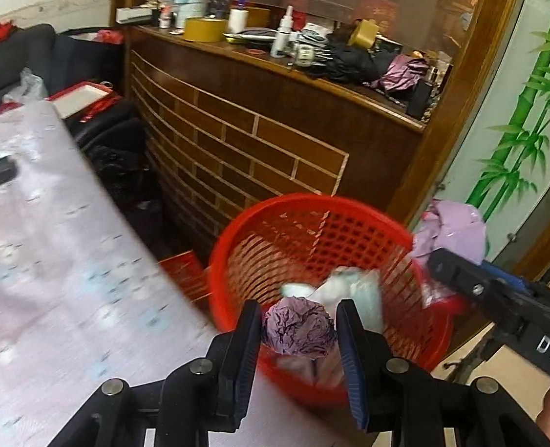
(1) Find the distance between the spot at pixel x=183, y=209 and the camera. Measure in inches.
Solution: 38.4
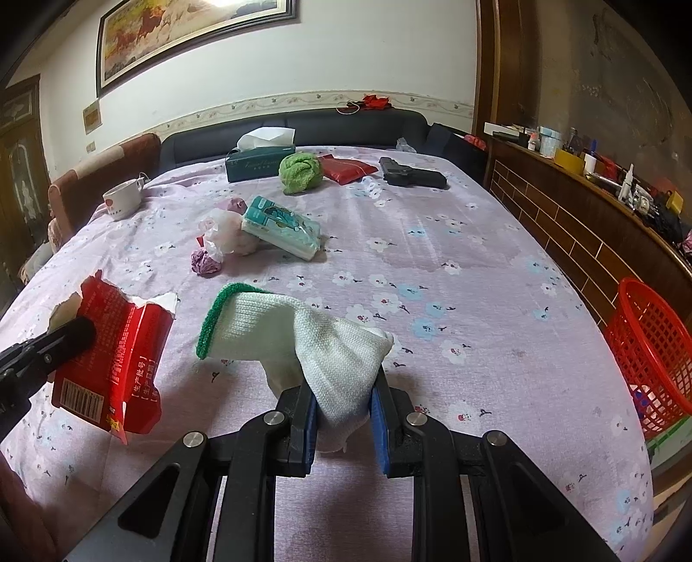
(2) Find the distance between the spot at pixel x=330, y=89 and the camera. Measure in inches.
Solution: 51.2
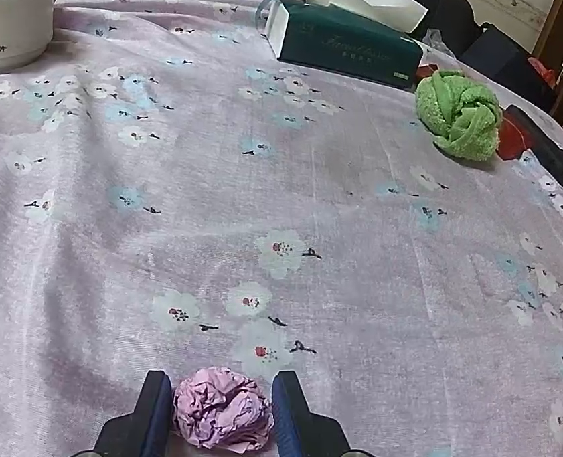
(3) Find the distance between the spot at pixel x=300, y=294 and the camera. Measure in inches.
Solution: 6.6
